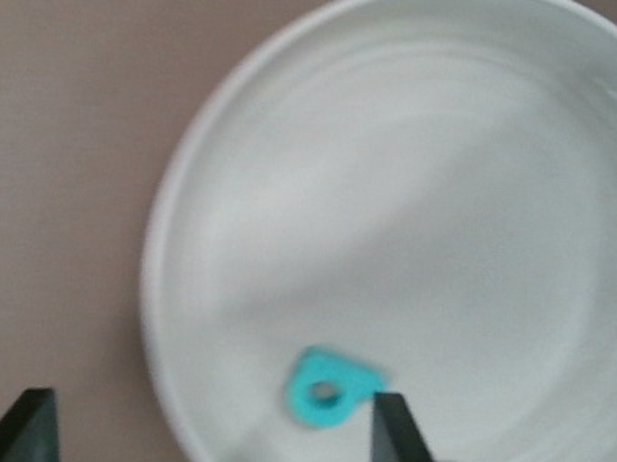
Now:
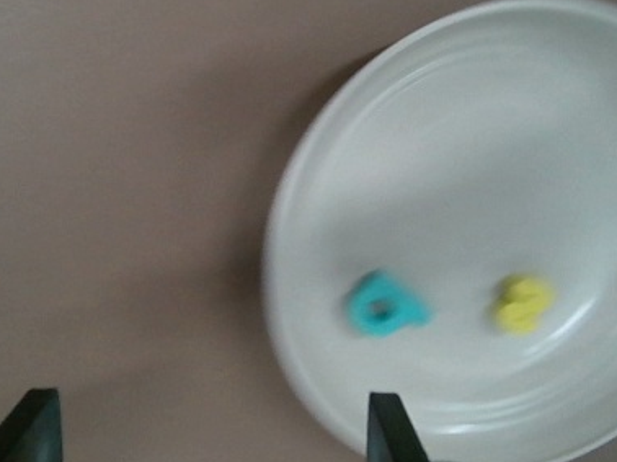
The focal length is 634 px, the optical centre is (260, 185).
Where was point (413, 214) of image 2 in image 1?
[327, 275]
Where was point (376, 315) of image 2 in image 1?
[322, 400]
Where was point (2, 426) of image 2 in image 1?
on the gripper
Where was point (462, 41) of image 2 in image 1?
[309, 68]
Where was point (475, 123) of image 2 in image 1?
[363, 152]
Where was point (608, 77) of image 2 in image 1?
[494, 56]
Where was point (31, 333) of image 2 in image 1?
out of view
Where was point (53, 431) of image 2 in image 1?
on the gripper
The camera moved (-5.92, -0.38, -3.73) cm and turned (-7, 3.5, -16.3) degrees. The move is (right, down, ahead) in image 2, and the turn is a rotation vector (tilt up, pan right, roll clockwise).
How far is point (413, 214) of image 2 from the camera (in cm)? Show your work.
Match in image 1: (327, 275)
Lens distortion: small
Without the rotation = (327, 275) rotated by (7, -3.5, 16.3) degrees = (271, 207)
Disparity in x = 271 - 413 = -142 px
Pixels from centre = 271 - 260 = 11 px
Depth = (focal length * move right - pixels from centre * move ahead) / disparity = (634 * (-5.92) - 11 * (-3.73)) / (-142) = (-3753.28 - (-41.03)) / (-142) = -3712.25 / (-142) = 26.1 cm
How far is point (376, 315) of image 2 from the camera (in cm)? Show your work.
Match in image 1: (322, 400)
Lens distortion: small
Without the rotation = (322, 400) rotated by (7, -3.5, 16.3) degrees = (232, 320)
Disparity in x = 232 - 376 = -144 px
Pixels from centre = 232 - 260 = -28 px
Depth = (focal length * move right - pixels from centre * move ahead) / disparity = (634 * (-5.92) - (-28) * (-3.73)) / (-144) = (-3753.28 - 104.44) / (-144) = -3857.72 / (-144) = 26.8 cm
